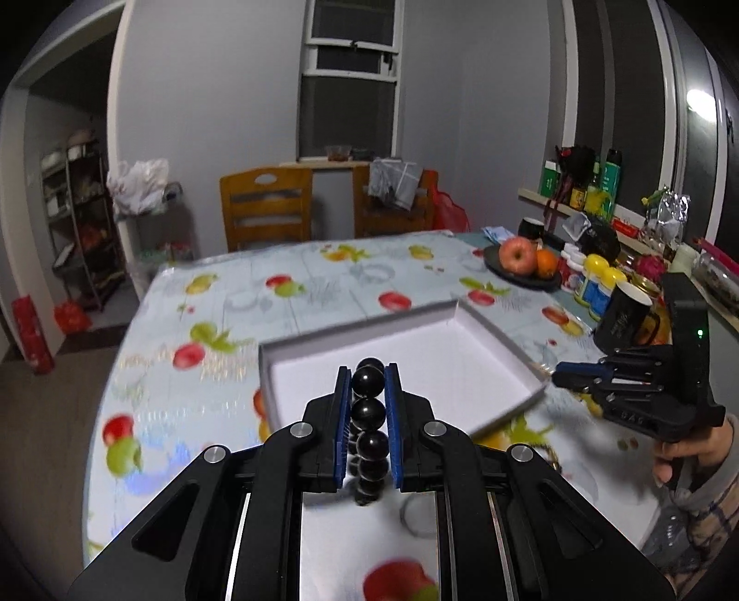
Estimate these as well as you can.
How far does the camera sit from the spot at pixel (356, 416)? Answer: About 108 millimeters
I'd like to know which is nearer the camera: the spot at pixel (226, 144) or the spot at pixel (493, 409). Answer: The spot at pixel (493, 409)
Determine whether the spot at pixel (345, 274) or the spot at pixel (322, 65) is closer to the camera. Answer: The spot at pixel (345, 274)
Measure the straight-line distance from the spot at pixel (332, 352) to the spot at pixel (322, 65). Answer: About 1441 millimeters
The spot at pixel (251, 79) is how far from the camera? Answer: About 885 millimeters
Could you estimate how far the spot at pixel (332, 352) is from the camera? Answer: About 358 millimeters
Distance of the spot at pixel (356, 416) relative to the spot at pixel (251, 79)? Answer: About 1407 millimeters
How far does the spot at pixel (226, 144) sit from the spot at pixel (493, 409)? Answer: About 1368 millimeters
